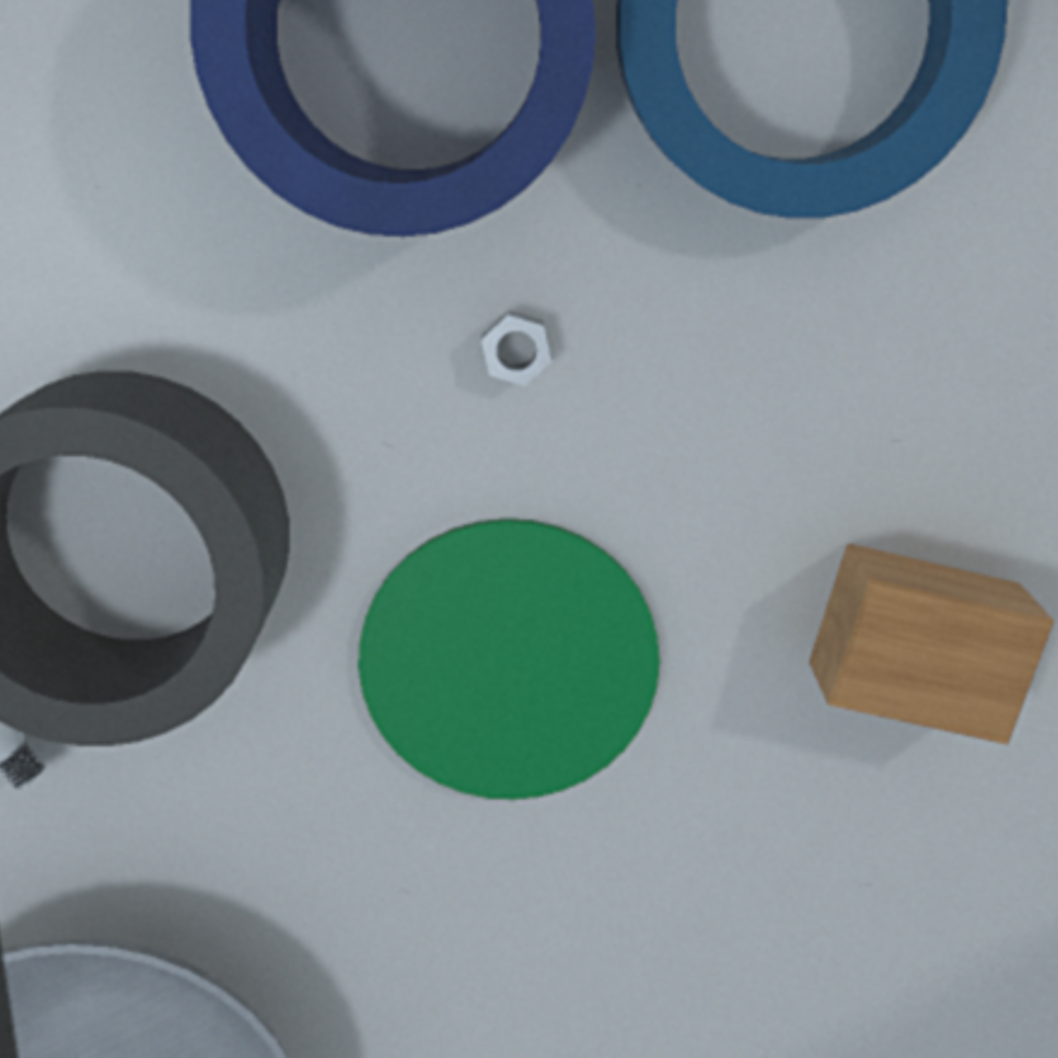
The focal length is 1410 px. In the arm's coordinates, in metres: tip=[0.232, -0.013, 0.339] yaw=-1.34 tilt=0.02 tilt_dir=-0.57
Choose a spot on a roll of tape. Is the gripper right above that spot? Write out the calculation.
Roll of tape: pixel (320, 165)
Spot straight below the gripper: (575, 276)
Error right in the picture ≈ -0.068 m
Error up in the picture ≈ 0.038 m
Picture right, in the arm's axes = (cos(yaw), sin(yaw)) = (cos(-1.34), sin(-1.34)) = (0.229, -0.973)
Picture up, in the arm's axes = (-sin(yaw), cos(yaw)) = (0.973, 0.229)
Move = error right * picture right + error up * picture up = -0.068 * (0.229, -0.973) + 0.038 * (0.973, 0.229) = (0.021, 0.075) m
Goal = tip + move = (0.232, -0.013) + (0.021, 0.075) = (0.253, 0.062) m
Distance to move = sqrt(0.021^2 + 0.075^2) = 0.078 m
Lined up (within 0.02 m)? 0.078 >= 0.02, so no
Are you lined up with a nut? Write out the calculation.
Nut: pixel (508, 368)
Spot straight below the gripper: (575, 276)
Error right in the picture ≈ -0.020 m
Error up in the picture ≈ -0.026 m
Picture right, in the arm's axes = (cos(yaw), sin(yaw)) = (cos(-1.34), sin(-1.34)) = (0.229, -0.973)
Picture up, in the arm's axes = (-sin(yaw), cos(yaw)) = (0.973, 0.229)
Move = error right * picture right + error up * picture up = -0.020 * (0.229, -0.973) + (-0.026) * (0.973, 0.229) = (-0.030, 0.014) m
Goal = tip + move = (0.232, -0.013) + (-0.030, 0.014) = (0.202, 0.001) m
Distance to move = sqrt((-0.030)^2 + 0.014^2) = 0.033 m
Lined up (within 0.02 m)? 0.033 >= 0.02, so no
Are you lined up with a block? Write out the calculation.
Block: pixel (928, 643)
Spot straight below the gripper: (575, 276)
Error right in the picture ≈ 0.105 m
Error up in the picture ≈ -0.107 m
Picture right, in the arm's axes = (cos(yaw), sin(yaw)) = (cos(-1.34), sin(-1.34)) = (0.229, -0.973)
Picture up, in the arm's axes = (-sin(yaw), cos(yaw)) = (0.973, 0.229)
Move = error right * picture right + error up * picture up = 0.105 * (0.229, -0.973) + (-0.107) * (0.973, 0.229) = (-0.080, -0.127) m
Goal = tip + move = (0.232, -0.013) + (-0.080, -0.127) = (0.152, -0.140) m
Distance to move = sqrt((-0.080)^2 + (-0.127)^2) = 0.150 m
Lined up (within 0.02 m)? 0.150 >= 0.02, so no
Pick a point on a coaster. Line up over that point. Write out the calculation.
Coaster: pixel (508, 658)
Spot straight below the gripper: (575, 276)
Error right in the picture ≈ -0.023 m
Error up in the picture ≈ -0.124 m
Picture right, in the arm's axes = (cos(yaw), sin(yaw)) = (cos(-1.34), sin(-1.34)) = (0.229, -0.973)
Picture up, in the arm's axes = (-sin(yaw), cos(yaw)) = (0.973, 0.229)
Move = error right * picture right + error up * picture up = -0.023 * (0.229, -0.973) + (-0.124) * (0.973, 0.229) = (-0.126, -0.006) m
Goal = tip + move = (0.232, -0.013) + (-0.126, -0.006) = (0.106, -0.019) m
Distance to move = sqrt((-0.126)^2 + (-0.006)^2) = 0.126 m
Lined up before moving (within 0.02 m)? 0.126 >= 0.02, so no
